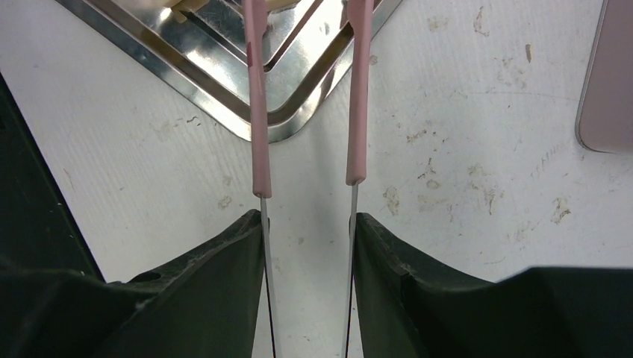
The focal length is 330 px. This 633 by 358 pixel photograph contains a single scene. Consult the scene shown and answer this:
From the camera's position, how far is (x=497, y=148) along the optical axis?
0.777 ft

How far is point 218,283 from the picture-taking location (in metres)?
0.08

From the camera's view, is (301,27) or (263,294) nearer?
(301,27)

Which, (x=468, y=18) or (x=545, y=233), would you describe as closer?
(x=468, y=18)

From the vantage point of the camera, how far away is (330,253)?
24.7cm

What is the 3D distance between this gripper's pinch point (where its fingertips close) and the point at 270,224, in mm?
97

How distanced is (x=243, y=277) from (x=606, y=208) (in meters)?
0.29

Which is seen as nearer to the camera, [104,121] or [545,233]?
[104,121]

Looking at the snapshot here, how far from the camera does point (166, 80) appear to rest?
0.21 meters

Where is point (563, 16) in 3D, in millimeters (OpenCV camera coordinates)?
(172, -112, 220)

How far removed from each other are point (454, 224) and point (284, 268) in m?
0.13

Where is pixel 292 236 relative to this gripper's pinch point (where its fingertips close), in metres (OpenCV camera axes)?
(-0.013, 0.026, 0.094)

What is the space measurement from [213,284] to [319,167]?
167 millimetres

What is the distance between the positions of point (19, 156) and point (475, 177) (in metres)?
0.33

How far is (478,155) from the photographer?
0.777ft

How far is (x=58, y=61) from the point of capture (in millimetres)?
212

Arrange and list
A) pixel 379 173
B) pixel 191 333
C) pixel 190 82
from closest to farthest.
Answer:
pixel 191 333, pixel 190 82, pixel 379 173

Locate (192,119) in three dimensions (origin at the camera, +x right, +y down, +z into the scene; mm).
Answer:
(-84, -41, 224)

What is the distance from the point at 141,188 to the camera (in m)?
0.23

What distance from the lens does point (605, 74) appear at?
21.6 centimetres

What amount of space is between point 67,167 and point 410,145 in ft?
0.80

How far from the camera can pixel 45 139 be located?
22.1cm

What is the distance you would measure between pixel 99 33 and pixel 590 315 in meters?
0.27

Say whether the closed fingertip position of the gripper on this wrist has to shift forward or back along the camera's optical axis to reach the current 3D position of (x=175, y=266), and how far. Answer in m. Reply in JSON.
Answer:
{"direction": "back", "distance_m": 0.066}

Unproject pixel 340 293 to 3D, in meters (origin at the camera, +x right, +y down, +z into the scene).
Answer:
(0.021, 0.091, 0.255)

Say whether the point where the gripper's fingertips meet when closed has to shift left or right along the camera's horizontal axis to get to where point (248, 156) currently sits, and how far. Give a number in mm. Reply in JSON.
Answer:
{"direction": "left", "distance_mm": 43}

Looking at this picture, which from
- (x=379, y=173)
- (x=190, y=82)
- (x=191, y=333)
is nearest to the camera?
(x=191, y=333)
